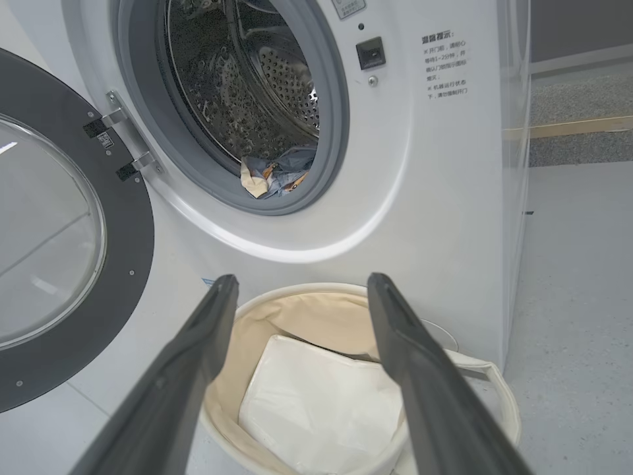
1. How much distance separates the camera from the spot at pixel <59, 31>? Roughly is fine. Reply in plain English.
It's 41 cm away.
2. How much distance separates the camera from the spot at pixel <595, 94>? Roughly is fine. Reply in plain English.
It's 84 cm away.
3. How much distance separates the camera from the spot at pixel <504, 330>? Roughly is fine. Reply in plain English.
It's 41 cm away.
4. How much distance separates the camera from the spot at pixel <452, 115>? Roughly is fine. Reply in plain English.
It's 27 cm away.
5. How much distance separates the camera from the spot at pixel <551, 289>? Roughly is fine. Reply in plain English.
It's 59 cm away.
